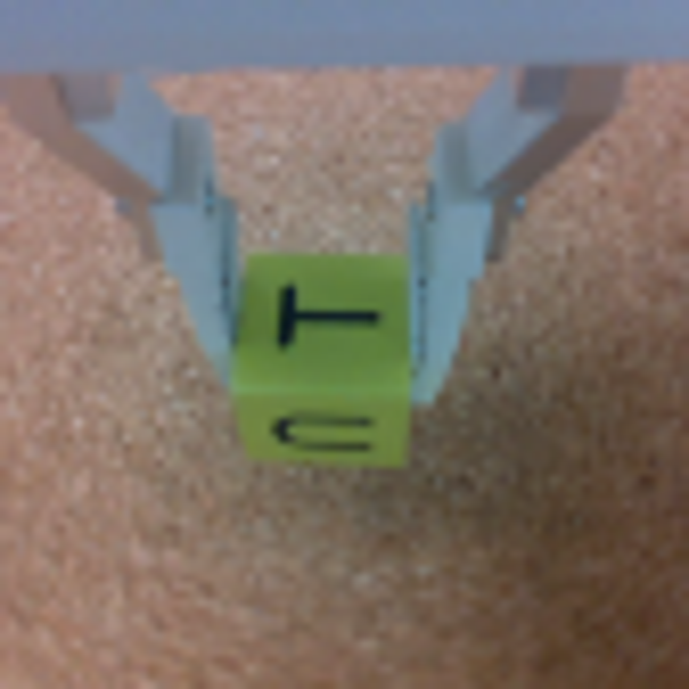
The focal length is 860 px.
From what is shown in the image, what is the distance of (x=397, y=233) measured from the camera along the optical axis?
28.9 cm

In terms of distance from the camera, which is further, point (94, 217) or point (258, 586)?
point (94, 217)

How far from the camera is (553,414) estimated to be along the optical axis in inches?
9.79

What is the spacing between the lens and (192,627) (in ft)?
0.73

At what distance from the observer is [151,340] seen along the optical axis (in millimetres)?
273

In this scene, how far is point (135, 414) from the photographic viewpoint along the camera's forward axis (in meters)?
0.26

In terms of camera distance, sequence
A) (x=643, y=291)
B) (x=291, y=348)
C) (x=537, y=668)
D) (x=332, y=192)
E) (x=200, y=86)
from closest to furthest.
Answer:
(x=291, y=348) → (x=537, y=668) → (x=643, y=291) → (x=332, y=192) → (x=200, y=86)

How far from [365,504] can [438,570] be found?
0.03 metres

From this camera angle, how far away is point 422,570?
0.745 feet

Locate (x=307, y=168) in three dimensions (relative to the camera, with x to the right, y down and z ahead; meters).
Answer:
(-0.016, -0.064, 0.309)

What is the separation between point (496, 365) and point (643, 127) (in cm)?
11.3

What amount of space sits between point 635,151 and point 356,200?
0.10 meters

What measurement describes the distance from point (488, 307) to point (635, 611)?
99mm

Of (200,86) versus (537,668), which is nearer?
(537,668)

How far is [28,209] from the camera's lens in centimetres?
30.7

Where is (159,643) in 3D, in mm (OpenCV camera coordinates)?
(-49, 76, 222)

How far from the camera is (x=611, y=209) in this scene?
0.29 meters

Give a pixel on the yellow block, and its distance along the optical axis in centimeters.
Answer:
(323, 365), 18.8 centimeters
